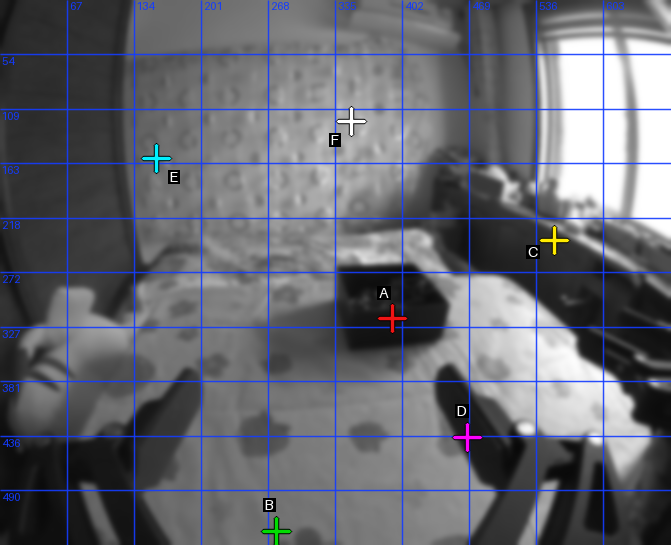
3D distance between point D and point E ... 2.33 meters
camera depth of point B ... 0.14 meters
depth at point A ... 0.33 meters
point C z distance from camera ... 1.17 meters
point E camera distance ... 1.73 meters
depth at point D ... 0.08 meters
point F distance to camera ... 1.94 meters
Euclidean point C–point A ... 1.38 meters
